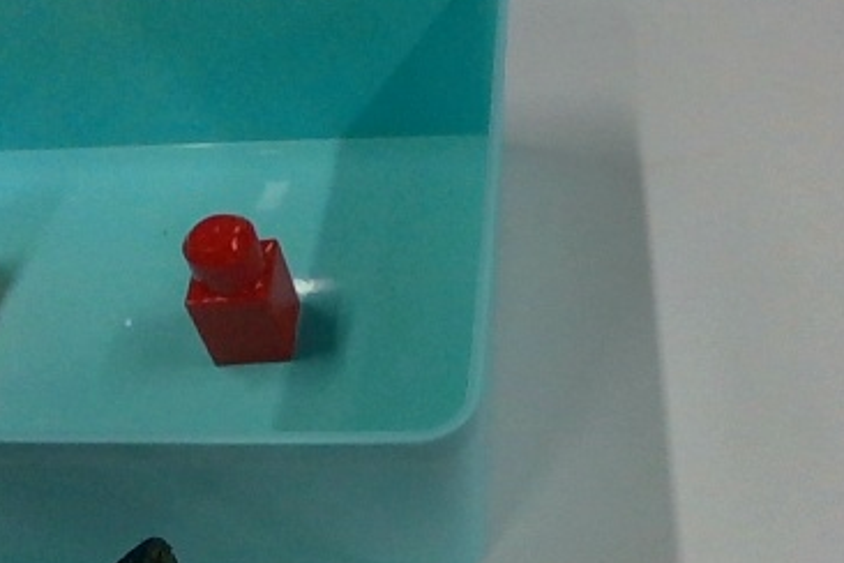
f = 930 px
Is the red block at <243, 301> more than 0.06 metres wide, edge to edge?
Nope
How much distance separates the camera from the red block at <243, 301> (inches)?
12.9 inches.
